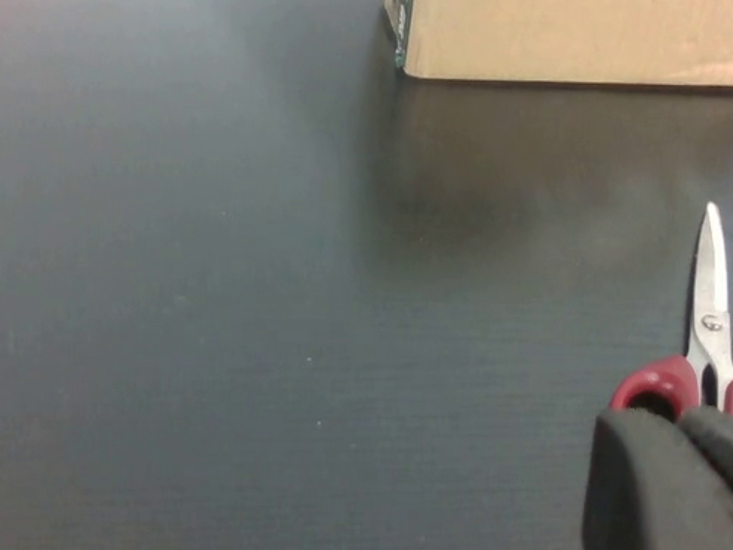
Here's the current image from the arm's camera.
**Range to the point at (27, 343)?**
320mm

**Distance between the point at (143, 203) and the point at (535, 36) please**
228mm

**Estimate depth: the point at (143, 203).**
391mm

